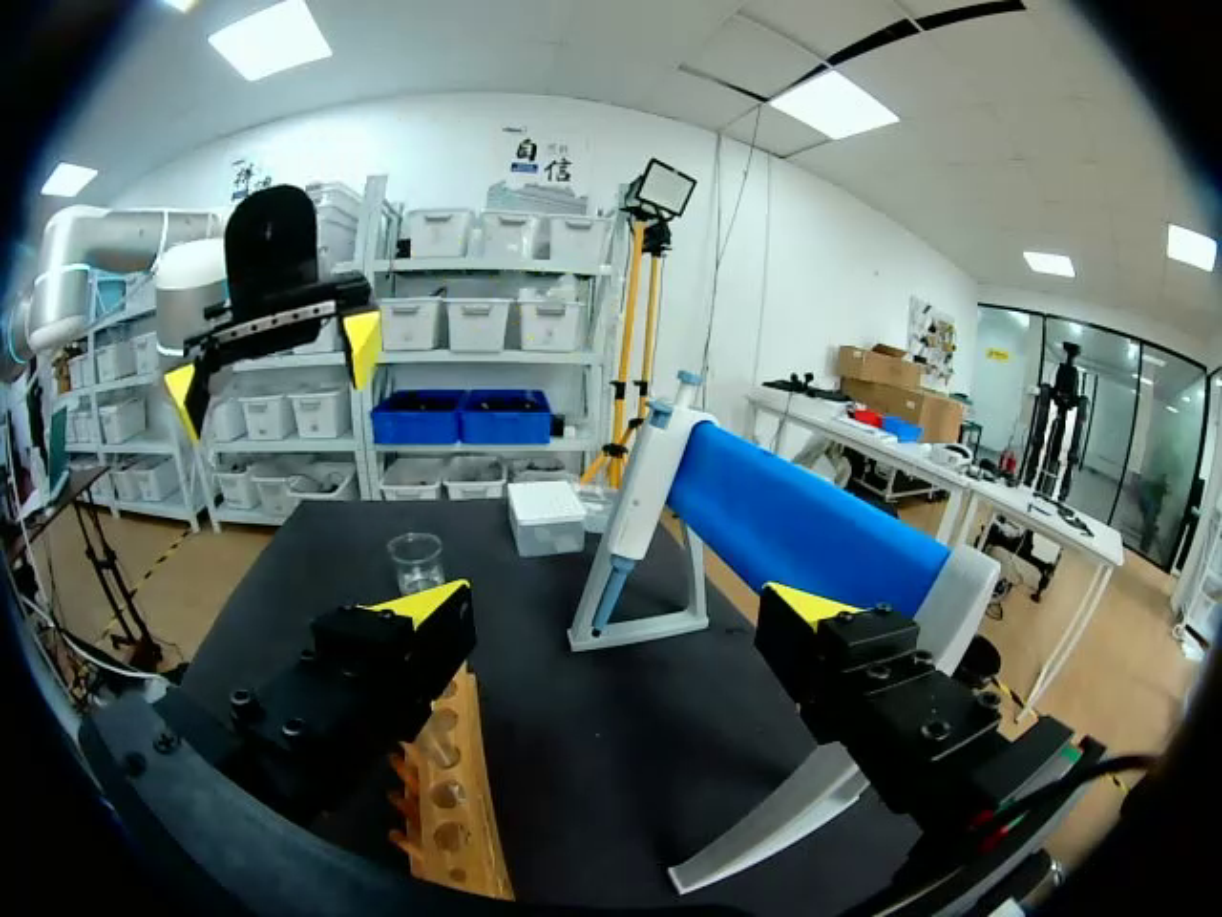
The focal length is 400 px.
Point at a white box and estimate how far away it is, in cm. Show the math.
Location: (545, 507)
Opposite edges: (510, 521), (582, 514)
Apparent span = √((582 − 510)² + (521 − 514)²) = 72 px
Physical span ≈ 10.6 cm
Distance = focal length × physical span / apparent span = 400 × 10.6 / 72 = 58.9 cm
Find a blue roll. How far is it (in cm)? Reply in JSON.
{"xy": [774, 520], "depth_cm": 19.8}
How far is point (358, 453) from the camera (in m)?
1.635
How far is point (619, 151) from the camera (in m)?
2.033
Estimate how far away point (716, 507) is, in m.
0.246
